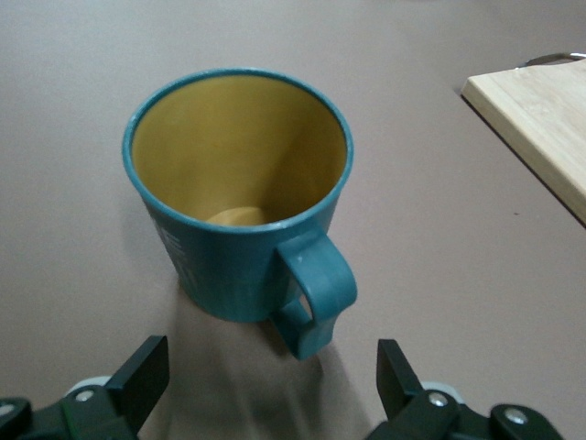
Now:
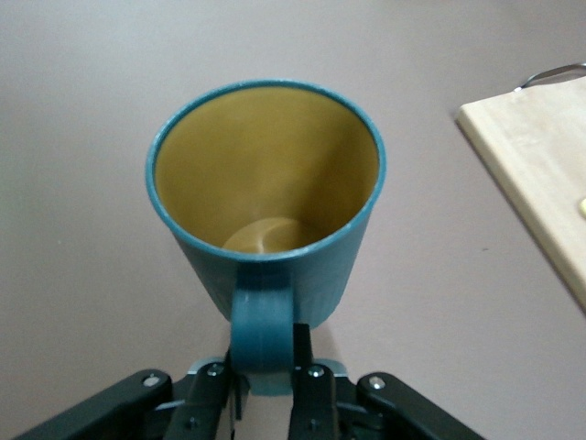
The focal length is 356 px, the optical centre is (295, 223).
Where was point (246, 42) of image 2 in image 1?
[234, 14]
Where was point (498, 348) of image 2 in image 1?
[554, 317]
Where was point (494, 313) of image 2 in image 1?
[541, 279]
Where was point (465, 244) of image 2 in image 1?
[494, 208]
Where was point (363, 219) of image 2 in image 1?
moved
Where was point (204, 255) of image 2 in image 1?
on the gripper
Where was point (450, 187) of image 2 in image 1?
[467, 153]
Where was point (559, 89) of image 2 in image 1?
[558, 69]
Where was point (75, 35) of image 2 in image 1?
out of view
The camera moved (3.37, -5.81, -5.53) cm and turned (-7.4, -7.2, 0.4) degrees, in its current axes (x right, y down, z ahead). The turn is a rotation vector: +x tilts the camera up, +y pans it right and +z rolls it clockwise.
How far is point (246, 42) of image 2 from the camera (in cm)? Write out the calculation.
Match in image 1: (234, 14)
Lens distortion: small
Without the rotation = (234, 14) rotated by (7.4, 7.2, -0.4) degrees = (274, -49)
Parallax in y = -49 - 42 = -91 px
Pixels from centre = -49 - 223 = -272 px
Depth = (focal length * move down - pixels from centre * move ahead) / parallax = (356 * (-5.81) - (-272) * (-5.53)) / (-91) = (-2068.36 - 1504.16) / (-91) = -3572.52 / (-91) = 39.3 cm
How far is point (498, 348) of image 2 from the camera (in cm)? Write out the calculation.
Match in image 1: (554, 317)
Lens distortion: small
Without the rotation = (554, 317) rotated by (7.4, 7.2, -0.4) degrees = (622, 274)
Parallax in x = 622 - 498 = 124 px
Pixels from centre = 622 - 295 = 327 px
Depth = (focal length * move right - pixels from centre * move ahead) / parallax = (356 * 3.37 - 327 * (-5.53)) / 124 = (1199.72 - (-1808.31)) / 124 = 3008.03 / 124 = 24.3 cm
